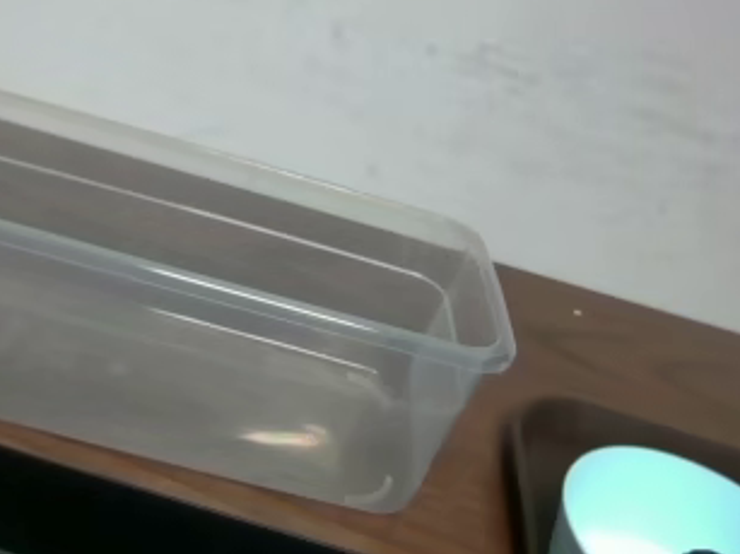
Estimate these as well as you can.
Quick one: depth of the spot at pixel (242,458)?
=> The depth is 331 mm.
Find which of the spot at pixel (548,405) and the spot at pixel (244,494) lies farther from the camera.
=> Probably the spot at pixel (548,405).
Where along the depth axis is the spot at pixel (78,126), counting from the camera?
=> It's 392 mm away.
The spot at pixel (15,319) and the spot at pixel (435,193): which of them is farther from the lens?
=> Looks like the spot at pixel (435,193).
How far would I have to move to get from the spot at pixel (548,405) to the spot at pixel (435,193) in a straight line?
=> approx 219 mm
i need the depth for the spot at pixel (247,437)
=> The spot at pixel (247,437) sits about 324 mm away.
